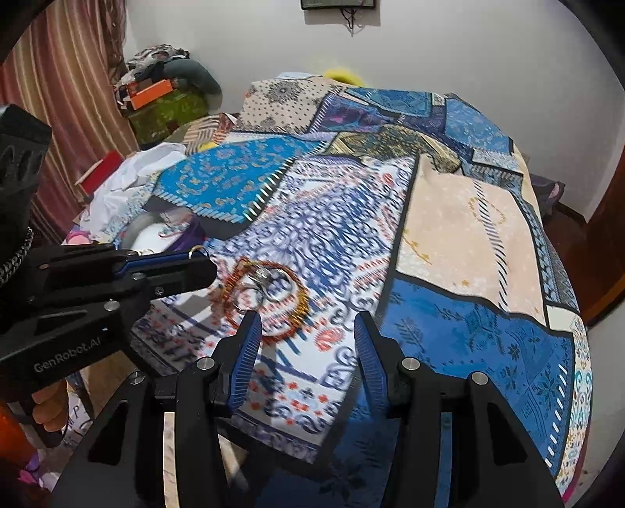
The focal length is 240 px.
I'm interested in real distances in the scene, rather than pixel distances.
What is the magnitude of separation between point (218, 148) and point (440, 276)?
38.8cm

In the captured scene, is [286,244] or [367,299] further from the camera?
[286,244]

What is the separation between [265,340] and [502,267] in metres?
0.204

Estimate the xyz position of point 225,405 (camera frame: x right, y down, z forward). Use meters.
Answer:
(-0.024, 0.045, 0.062)

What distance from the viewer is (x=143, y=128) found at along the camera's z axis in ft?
4.103

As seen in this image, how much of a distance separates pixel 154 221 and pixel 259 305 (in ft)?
0.670

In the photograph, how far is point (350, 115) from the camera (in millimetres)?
542

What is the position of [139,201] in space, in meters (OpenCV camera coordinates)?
(-0.286, -0.098, 0.340)

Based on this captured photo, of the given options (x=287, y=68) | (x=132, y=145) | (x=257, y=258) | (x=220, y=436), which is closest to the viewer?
(x=220, y=436)

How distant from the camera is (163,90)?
1045 mm

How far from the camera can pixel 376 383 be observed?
76 mm

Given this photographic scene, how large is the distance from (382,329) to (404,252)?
0.073m

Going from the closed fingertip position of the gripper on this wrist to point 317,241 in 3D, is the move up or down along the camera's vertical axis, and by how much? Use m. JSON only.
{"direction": "up", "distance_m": 0.049}

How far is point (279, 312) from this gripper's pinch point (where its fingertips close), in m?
0.029

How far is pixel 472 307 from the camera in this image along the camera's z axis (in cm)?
13.8

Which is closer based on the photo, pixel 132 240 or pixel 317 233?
pixel 317 233

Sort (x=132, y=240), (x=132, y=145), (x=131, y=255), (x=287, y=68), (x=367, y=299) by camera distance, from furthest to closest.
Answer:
(x=132, y=145) → (x=287, y=68) → (x=132, y=240) → (x=367, y=299) → (x=131, y=255)

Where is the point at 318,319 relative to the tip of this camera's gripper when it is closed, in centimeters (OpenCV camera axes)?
(0.7, 0.1, 1.7)

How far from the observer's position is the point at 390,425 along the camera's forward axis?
0.092 meters

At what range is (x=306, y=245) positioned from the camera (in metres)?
0.178

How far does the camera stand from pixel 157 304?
0.161 m

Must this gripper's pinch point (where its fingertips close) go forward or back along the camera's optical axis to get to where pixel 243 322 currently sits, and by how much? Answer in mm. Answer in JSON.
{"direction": "back", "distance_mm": 23}

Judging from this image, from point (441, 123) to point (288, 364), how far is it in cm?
66.3

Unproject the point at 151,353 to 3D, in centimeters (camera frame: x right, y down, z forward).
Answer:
(-10.0, 6.2, 12.7)

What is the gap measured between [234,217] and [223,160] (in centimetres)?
14.2

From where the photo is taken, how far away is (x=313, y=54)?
1.037m
